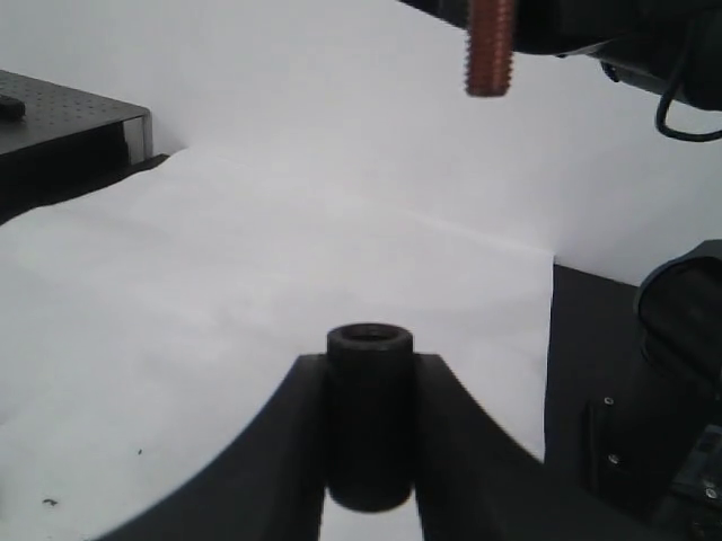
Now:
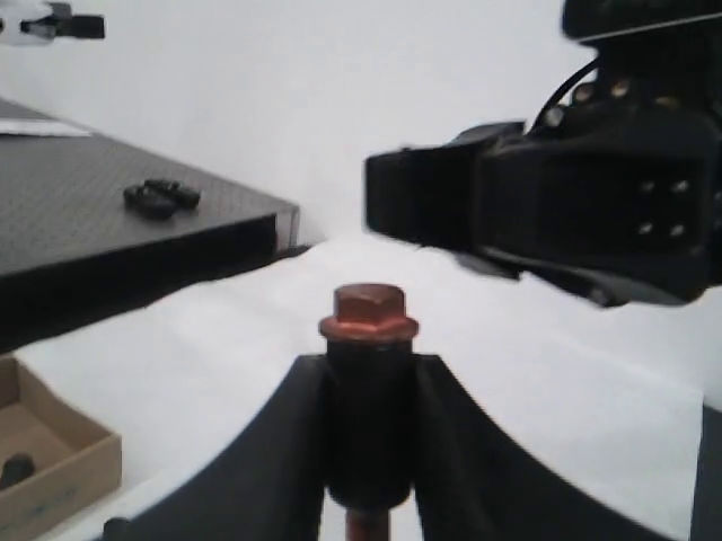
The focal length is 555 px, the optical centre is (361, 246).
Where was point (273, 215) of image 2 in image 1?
[119, 123]
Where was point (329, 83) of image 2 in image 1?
out of view
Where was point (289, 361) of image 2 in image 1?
[156, 277]
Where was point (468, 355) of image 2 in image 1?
[345, 248]
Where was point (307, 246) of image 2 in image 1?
[165, 155]
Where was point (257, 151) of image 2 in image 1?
[87, 50]
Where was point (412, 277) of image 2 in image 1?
[283, 178]
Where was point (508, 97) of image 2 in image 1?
out of view
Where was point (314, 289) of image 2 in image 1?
[176, 200]
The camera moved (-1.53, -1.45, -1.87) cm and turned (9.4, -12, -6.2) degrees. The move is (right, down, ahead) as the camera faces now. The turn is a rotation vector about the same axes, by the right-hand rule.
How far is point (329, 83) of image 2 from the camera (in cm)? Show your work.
In image 1: out of view, so can't triangulate
Depth by eye ≈ 85.4 cm
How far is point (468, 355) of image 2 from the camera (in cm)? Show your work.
In image 1: (345, 248)
Lens distortion: small
With the camera's turn undone = (345, 248) rotated by (-9.4, 12, 6.2) degrees = (458, 346)
Shift in x = 458 − 468 = -10 px
Pixels from centre = 458 − 361 = 97 px
Depth = (focal length × move right − pixels from centre × move ahead) / shift = (555 × (-1.53) − 97 × (-1.87)) / (-10) = (-849.15 − (-181.39)) / (-10) = -667.76 / (-10) = 66.8 cm
